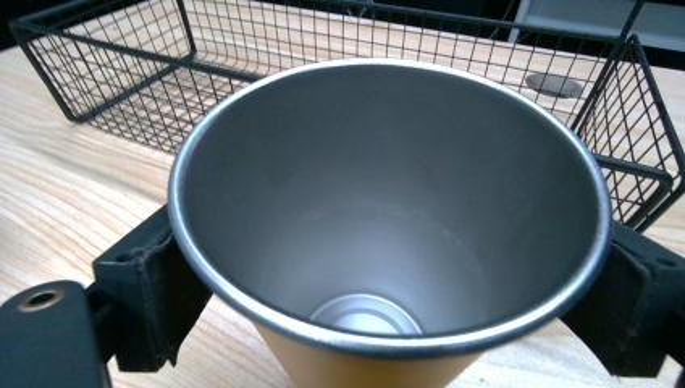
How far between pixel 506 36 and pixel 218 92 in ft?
5.958

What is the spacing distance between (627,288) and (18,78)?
479mm

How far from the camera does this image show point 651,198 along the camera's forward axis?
0.124 metres

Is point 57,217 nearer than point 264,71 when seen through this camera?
Yes

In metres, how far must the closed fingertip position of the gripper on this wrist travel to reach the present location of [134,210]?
0.170

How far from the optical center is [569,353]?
15.2cm

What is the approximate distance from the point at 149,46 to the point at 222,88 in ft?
0.474

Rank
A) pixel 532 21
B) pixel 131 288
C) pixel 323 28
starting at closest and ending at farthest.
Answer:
pixel 131 288 < pixel 323 28 < pixel 532 21

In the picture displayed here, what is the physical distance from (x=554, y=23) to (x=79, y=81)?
1.668 meters

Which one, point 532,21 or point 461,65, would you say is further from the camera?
point 532,21

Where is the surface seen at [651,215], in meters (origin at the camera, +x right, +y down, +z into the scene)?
(0.114, 0.008, 0.129)

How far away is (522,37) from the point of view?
1.720 meters

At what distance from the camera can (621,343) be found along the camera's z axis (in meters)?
0.063

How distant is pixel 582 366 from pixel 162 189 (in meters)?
0.245

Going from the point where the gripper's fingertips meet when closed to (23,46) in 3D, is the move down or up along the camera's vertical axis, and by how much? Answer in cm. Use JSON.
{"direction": "up", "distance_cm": 10.6}

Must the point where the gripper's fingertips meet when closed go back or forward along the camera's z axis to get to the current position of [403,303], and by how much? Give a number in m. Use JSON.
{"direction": "forward", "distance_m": 0.021}

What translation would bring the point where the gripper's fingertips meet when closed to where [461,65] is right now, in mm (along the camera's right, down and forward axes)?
(112, -136, 242)

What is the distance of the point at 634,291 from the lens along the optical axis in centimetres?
6.0

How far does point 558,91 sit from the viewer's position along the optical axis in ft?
1.036

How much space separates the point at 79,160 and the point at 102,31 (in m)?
0.271

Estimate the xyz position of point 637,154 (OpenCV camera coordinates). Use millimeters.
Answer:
(213, -28, 251)

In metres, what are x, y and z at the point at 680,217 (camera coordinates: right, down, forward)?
(0.202, 0.014, 0.208)

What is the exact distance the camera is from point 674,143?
0.132 metres

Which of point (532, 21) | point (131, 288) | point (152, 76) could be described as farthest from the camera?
point (532, 21)

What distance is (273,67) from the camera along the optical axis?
35.2 centimetres

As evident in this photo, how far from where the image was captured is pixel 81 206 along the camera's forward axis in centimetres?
21.8

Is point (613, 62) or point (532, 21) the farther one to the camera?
point (532, 21)
